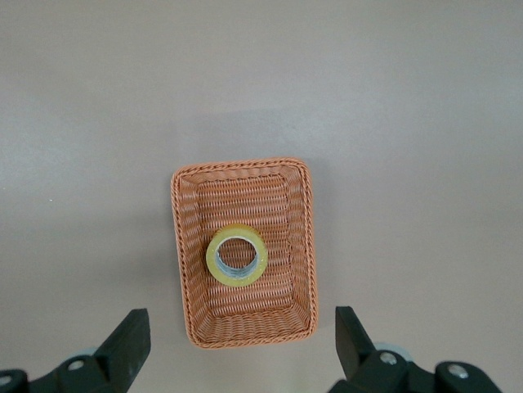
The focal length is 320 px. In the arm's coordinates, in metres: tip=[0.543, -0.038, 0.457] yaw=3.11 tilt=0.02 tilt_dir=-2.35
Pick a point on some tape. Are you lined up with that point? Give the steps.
Tape: at (230, 276)
Spot straight below the gripper: (252, 204)
Error right in the image ≈ -0.043 m
Error up in the image ≈ -0.128 m
Image right, in the arm's axes = (cos(yaw), sin(yaw)) = (cos(3.11), sin(3.11)) = (-1.000, 0.032)
Image up, in the arm's axes = (-sin(yaw), cos(yaw)) = (-0.032, -1.000)
Move = error right × image right + error up × image up = -0.043 × (-1.000, 0.032) + (-0.128) × (-0.032, -1.000) = (0.047, 0.127) m
Target = tip + move = (0.543, -0.038) + (0.047, 0.127) = (0.590, 0.089) m
Distance to move = √(0.047² + 0.127²) = 0.135 m
Lined up (within 0.02 m)? 0.135 ≥ 0.02, so no
